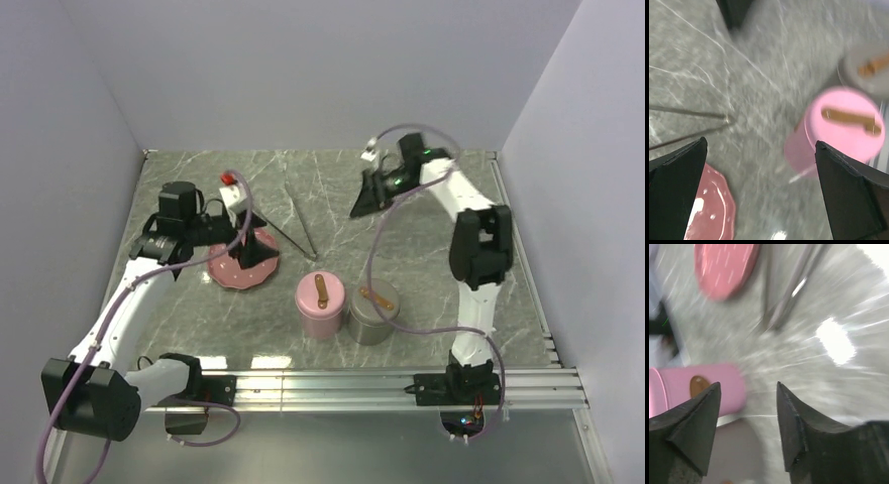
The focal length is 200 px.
Query: How far should the hand move laterally to line up with the plate seen at (726,266), in cm?
Result: Should be 5.0 cm left.
Query: What advance is still needed to bring the fingertips level with the plate seen at (726,266), in cm?
Result: Around 28.6 cm to go.
